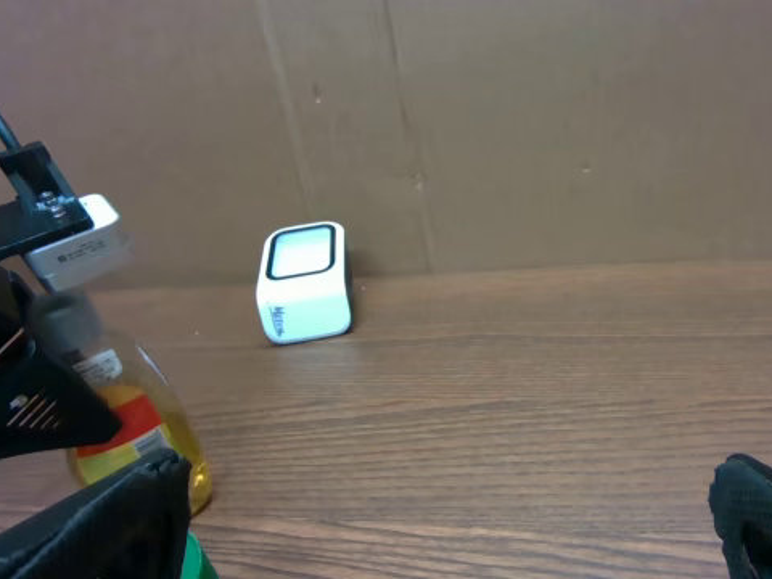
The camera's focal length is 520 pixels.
As pictured, are the gripper fingers to the left or the right of the barcode seen at [145, 441]?
=> right
Would 8 centimetres of travel straight ahead put the fingertips further forward than the barcode seen at [145, 441]?
=> nope
Which lateral direction increases the gripper's distance from the bottle seen at [113, 364]?
=> right
